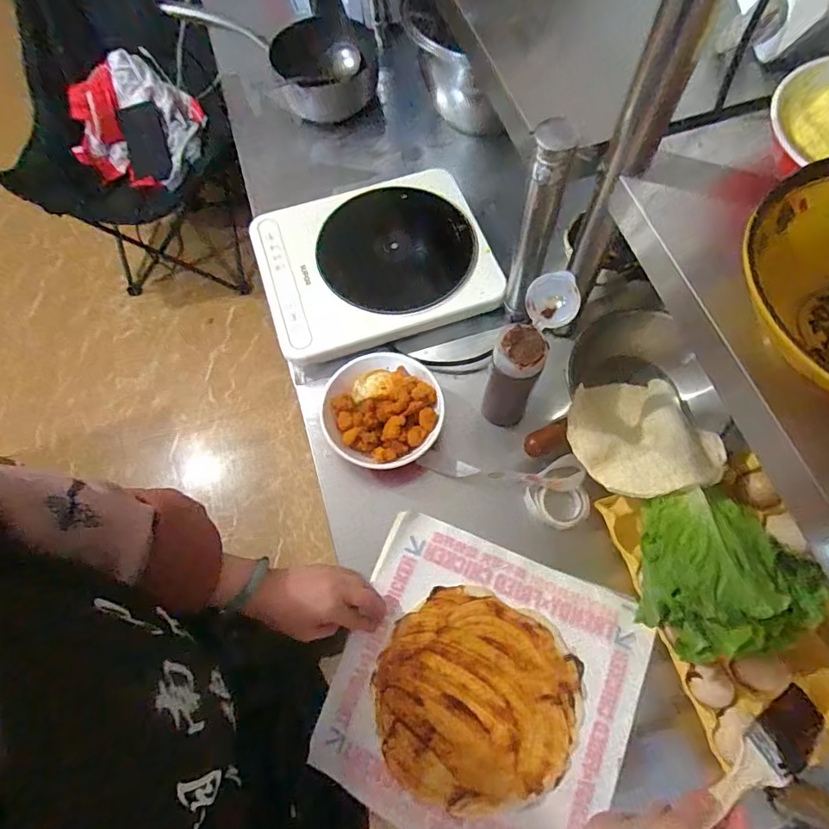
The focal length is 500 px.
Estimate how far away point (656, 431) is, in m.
0.507
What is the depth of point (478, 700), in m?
0.494
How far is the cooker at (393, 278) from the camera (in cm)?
68.9
